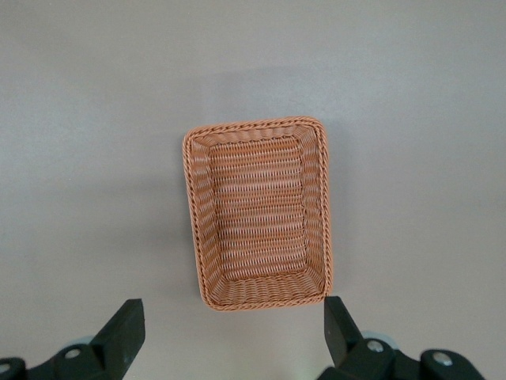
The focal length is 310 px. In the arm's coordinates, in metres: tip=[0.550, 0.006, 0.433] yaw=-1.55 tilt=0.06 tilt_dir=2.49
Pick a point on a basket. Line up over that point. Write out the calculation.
Basket: pixel (257, 174)
Going straight down, the gripper lands at: (255, 185)
Offset right in the picture ≈ 0.004 m
Offset up in the picture ≈ 0.021 m
Picture right, in the arm's axes = (cos(yaw), sin(yaw)) = (cos(-1.55), sin(-1.55)) = (0.021, -1.000)
Picture up, in the arm's axes = (-sin(yaw), cos(yaw)) = (1.000, 0.021)
Move = offset right × picture right + offset up × picture up = 0.004 × (0.021, -1.000) + 0.021 × (1.000, 0.021) = (0.021, -0.004) m
New position = tip + move = (0.550, 0.006) + (0.021, -0.004) = (0.571, 0.002) m
Distance to move = √(0.021² + (-0.004)²) = 0.021 m
Lined up already (within 0.02 m)? 0.021 ≥ 0.02, so no
